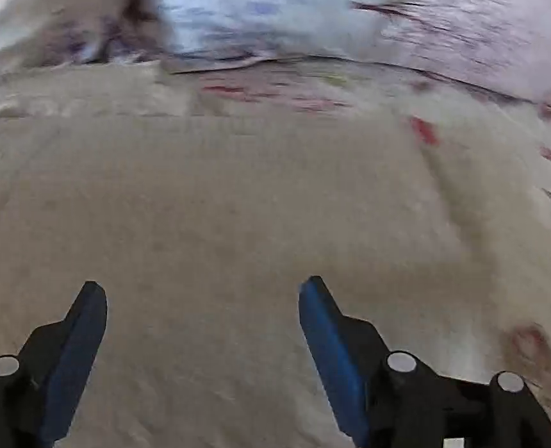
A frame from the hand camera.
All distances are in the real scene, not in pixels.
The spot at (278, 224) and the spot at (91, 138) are 12.1 cm apart.
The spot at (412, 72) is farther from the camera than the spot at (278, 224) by 9.5 cm.
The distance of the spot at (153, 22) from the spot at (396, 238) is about 21.4 cm.
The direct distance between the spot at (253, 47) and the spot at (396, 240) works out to 15.9 cm.
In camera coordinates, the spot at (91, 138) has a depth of 20.8 cm.
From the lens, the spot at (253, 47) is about 25.1 cm away.
